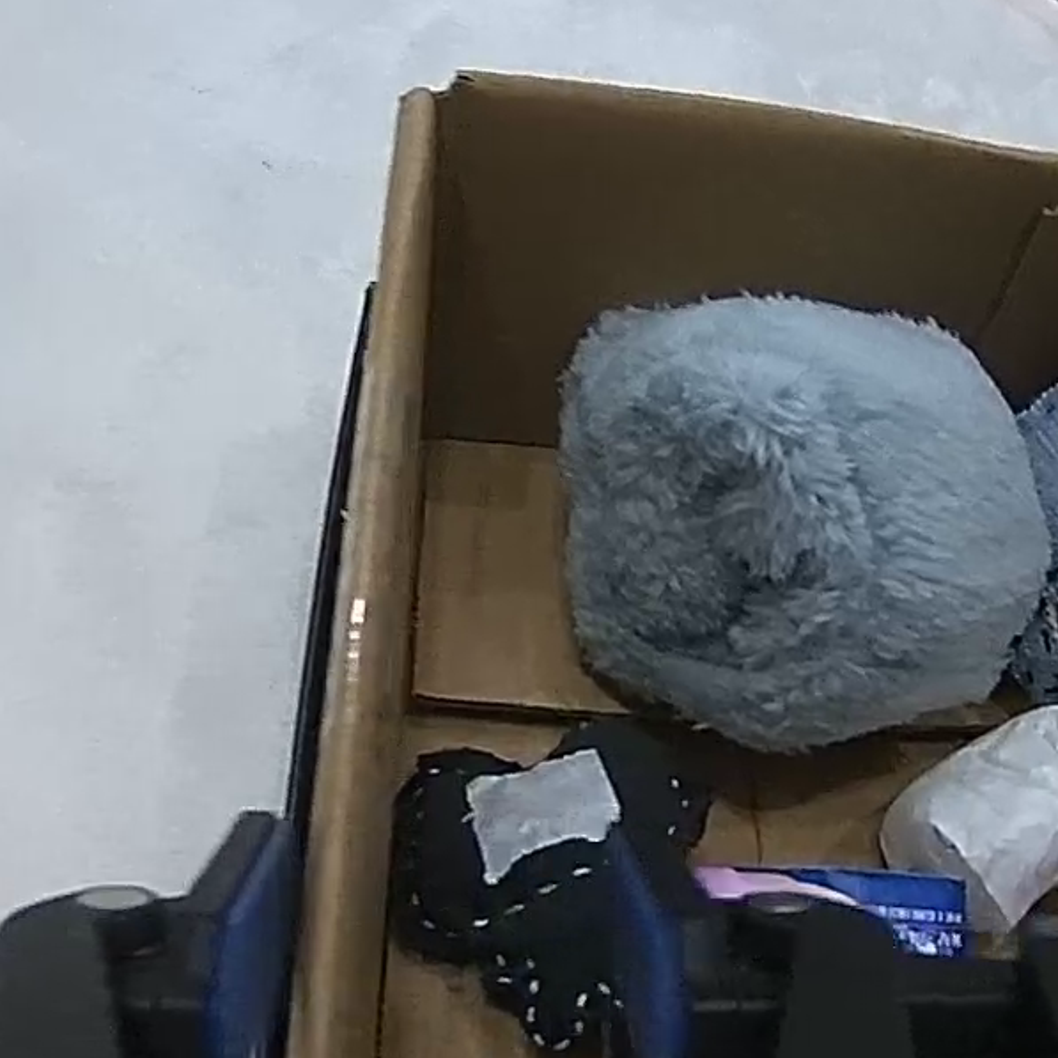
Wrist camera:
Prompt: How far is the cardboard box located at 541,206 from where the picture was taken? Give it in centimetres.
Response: 24.5

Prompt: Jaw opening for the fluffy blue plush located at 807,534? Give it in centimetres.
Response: 8.6

